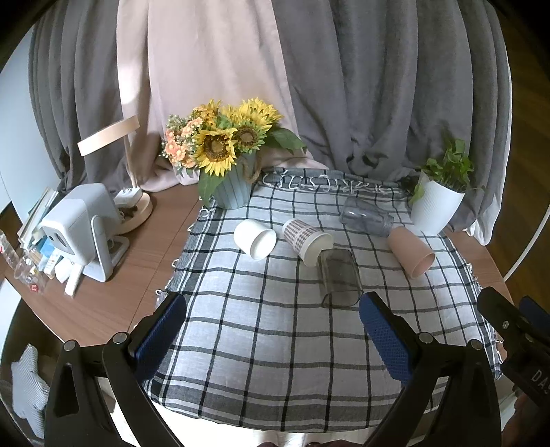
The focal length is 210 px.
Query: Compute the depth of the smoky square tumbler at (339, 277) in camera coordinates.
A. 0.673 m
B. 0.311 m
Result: B
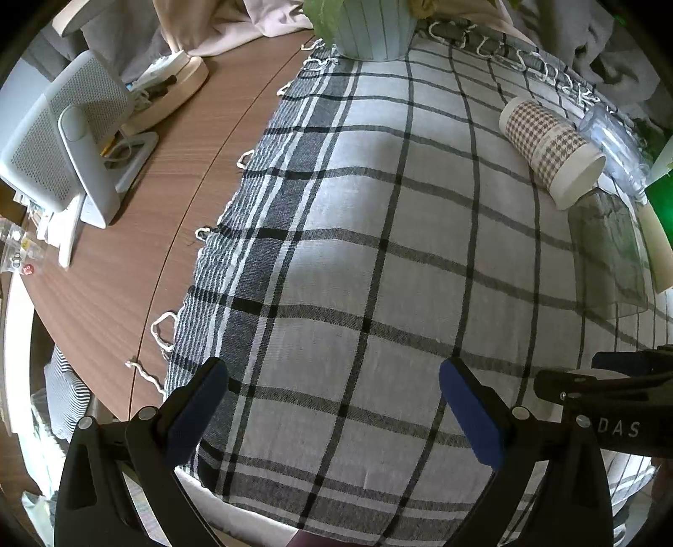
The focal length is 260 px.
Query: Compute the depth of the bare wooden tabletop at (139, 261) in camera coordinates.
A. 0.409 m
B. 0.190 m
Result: B
